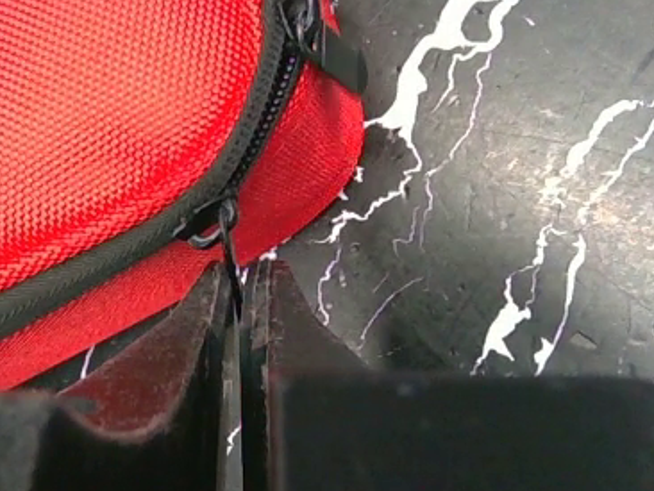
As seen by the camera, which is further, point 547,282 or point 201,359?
point 547,282

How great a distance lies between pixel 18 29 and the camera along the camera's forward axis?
134mm

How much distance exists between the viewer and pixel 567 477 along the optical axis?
32 millimetres

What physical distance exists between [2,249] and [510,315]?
13.8 cm

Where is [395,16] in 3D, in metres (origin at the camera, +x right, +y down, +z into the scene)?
(0.021, -0.071, 0.214)

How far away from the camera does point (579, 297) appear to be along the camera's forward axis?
201mm

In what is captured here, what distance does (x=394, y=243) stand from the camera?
0.214 metres

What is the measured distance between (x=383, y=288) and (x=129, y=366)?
136 mm

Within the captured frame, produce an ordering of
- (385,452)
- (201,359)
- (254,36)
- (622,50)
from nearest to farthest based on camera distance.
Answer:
(385,452), (201,359), (254,36), (622,50)

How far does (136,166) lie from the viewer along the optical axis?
130 mm

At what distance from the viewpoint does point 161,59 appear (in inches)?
5.14

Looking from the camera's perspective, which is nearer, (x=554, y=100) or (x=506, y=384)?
(x=506, y=384)

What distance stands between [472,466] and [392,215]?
184 mm

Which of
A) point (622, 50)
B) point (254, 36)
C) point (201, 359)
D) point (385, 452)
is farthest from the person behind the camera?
point (622, 50)

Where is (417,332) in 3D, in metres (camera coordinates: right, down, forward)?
(0.026, 0.025, 0.213)

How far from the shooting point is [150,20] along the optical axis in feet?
0.431

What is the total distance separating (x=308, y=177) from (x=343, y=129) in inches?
0.70

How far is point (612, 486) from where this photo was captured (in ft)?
0.105

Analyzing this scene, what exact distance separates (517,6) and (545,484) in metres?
0.197

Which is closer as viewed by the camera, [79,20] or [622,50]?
[79,20]

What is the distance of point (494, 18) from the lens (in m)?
0.207

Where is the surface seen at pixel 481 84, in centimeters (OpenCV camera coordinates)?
(4.6, -4.8, 20.8)

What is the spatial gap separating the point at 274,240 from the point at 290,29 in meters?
0.083
